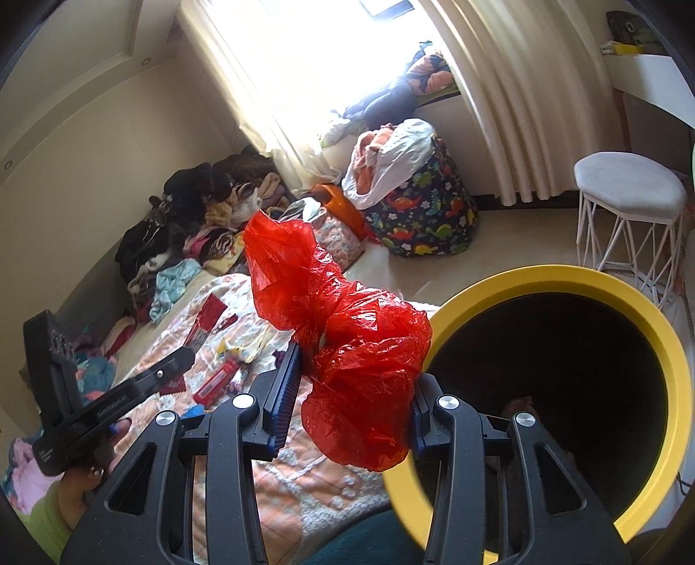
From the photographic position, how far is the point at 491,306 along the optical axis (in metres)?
0.226

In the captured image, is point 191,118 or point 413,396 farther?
point 191,118

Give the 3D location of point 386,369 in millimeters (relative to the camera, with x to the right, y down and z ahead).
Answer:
(13, 27, 82)

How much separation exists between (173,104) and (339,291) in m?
3.033

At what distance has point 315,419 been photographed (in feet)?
0.298

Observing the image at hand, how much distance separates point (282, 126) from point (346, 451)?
1773 millimetres

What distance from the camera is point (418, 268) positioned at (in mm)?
1216

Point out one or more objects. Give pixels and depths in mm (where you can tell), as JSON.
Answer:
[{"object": "white wire stool", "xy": [625, 209]}, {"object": "crumpled red plastic bag", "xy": [352, 348], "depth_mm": 89}, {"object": "yellow-rimmed bin", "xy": [564, 277], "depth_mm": 192}]

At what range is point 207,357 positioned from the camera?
17.72 inches

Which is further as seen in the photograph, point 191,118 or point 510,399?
point 191,118

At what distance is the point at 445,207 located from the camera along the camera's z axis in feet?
3.365

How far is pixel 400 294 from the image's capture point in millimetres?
1156

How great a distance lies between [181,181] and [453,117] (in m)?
1.726

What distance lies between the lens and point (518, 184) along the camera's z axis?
92.1 cm

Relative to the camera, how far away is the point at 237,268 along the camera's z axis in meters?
1.658

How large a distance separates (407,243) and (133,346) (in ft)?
5.182

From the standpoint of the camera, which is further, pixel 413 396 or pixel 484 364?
pixel 484 364

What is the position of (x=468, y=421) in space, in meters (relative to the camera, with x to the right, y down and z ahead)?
(0.036, 0.040, 0.065)
